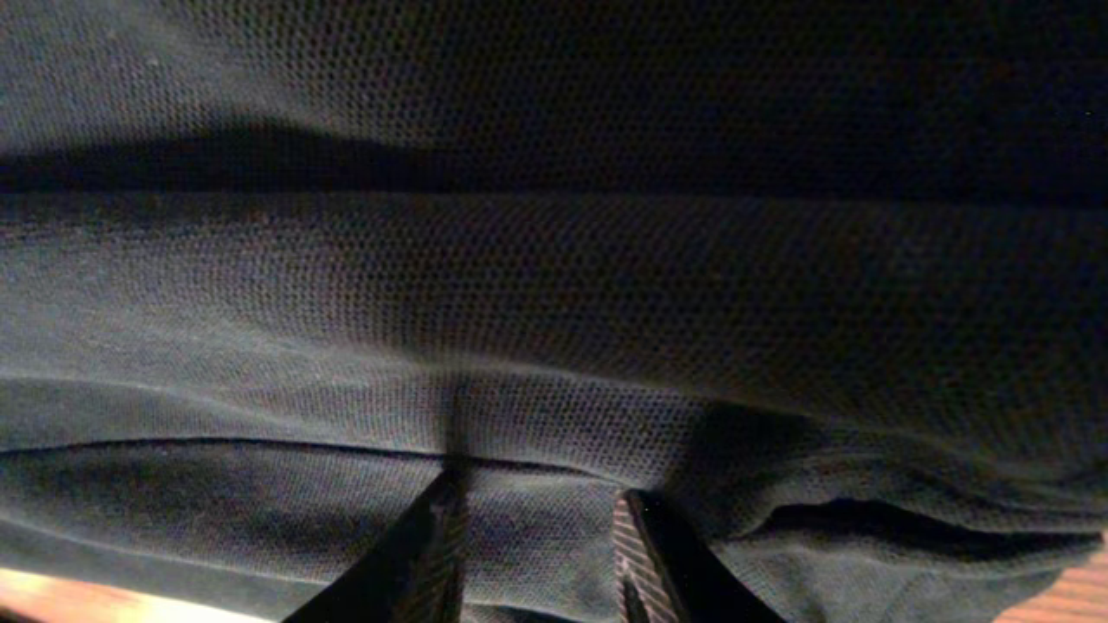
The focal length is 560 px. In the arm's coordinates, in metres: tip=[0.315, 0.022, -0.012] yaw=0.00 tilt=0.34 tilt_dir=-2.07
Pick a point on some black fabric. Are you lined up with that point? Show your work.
Black fabric: pixel (702, 256)
Where the gripper would land: (550, 501)
Gap right in the picture ~ 0.017 m
Gap up in the picture ~ 0.052 m
Picture right, in the arm's axes = (cos(yaw), sin(yaw)) = (cos(0.00), sin(0.00)) = (1.000, 0.000)
Picture up, in the arm's axes = (-sin(yaw), cos(yaw)) = (0.000, 1.000)
Move = gap right * picture right + gap up * picture up = 0.017 * (1.000, 0.000) + 0.052 * (0.000, 1.000) = (0.017, 0.052) m
Target = tip + move = (0.315, 0.022) + (0.017, 0.052) = (0.332, 0.074) m
Distance to move = sqrt(0.017**2 + 0.052**2) = 0.055 m
Lined up (within 0.02 m)? 0.055 >= 0.02, so no
